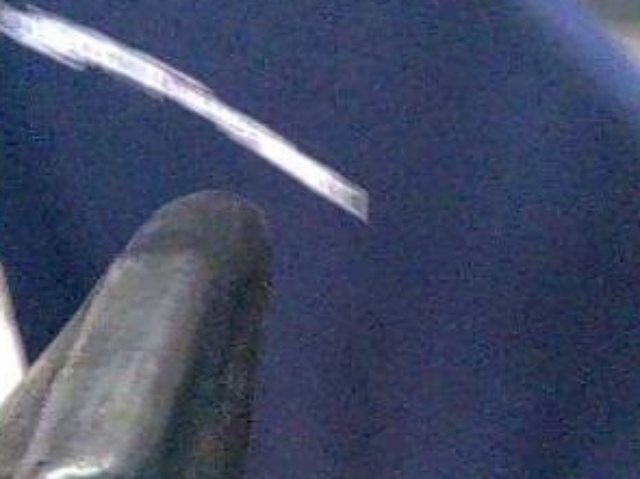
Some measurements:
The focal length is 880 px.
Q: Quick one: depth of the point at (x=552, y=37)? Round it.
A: Around 16 centimeters
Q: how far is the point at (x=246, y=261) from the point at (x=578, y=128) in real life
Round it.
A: Around 10 centimeters
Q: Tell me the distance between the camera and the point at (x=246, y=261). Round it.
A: Around 8 centimeters
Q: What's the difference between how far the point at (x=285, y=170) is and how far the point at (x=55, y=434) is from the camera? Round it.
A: Around 21 centimeters
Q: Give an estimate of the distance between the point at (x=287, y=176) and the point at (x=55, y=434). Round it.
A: Around 21 centimeters
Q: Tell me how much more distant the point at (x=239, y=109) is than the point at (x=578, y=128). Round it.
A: Around 11 centimeters
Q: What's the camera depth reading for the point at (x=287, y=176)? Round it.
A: Around 27 centimeters
